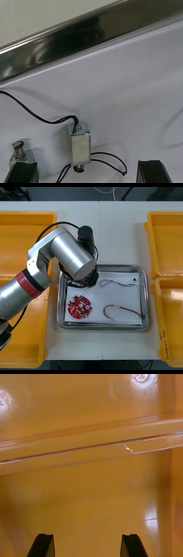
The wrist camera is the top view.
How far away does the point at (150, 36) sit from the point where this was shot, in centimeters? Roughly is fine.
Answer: about 11 centimeters
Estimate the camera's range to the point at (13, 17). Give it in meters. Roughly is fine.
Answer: about 0.10 meters
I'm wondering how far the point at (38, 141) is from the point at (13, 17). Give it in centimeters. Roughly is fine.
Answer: about 7 centimeters
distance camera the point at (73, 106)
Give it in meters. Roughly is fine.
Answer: about 0.12 meters
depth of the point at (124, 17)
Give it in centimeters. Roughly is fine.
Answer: about 8 centimeters
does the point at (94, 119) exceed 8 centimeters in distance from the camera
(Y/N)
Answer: Y
